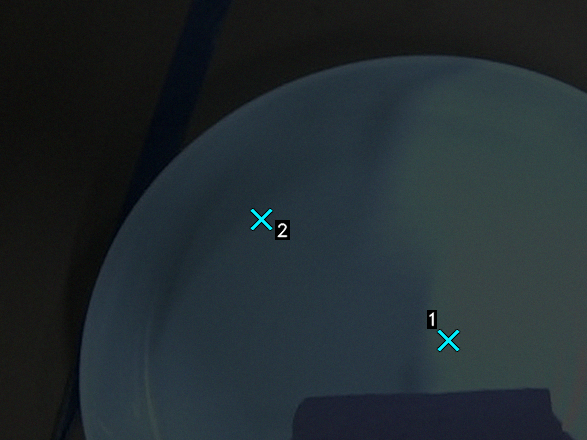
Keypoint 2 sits 21.3 centimeters from the camera.
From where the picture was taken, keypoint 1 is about 21.8 centimeters away.
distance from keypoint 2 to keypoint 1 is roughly 7.0 centimeters
